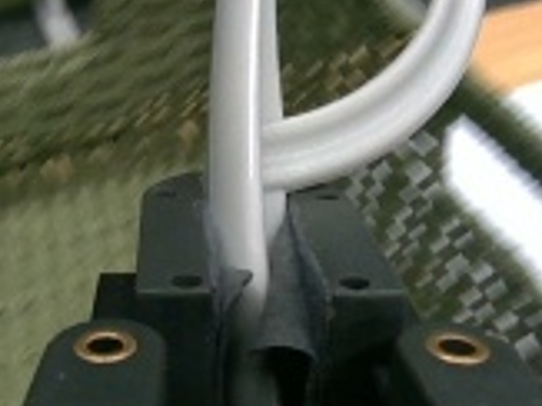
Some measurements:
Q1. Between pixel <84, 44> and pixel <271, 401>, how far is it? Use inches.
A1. 11.6 inches

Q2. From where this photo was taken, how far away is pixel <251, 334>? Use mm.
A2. 91 millimetres

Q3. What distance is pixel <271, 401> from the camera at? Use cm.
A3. 8.8 centimetres

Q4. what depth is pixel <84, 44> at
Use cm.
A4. 34.9 centimetres

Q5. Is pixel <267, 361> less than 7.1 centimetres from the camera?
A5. no

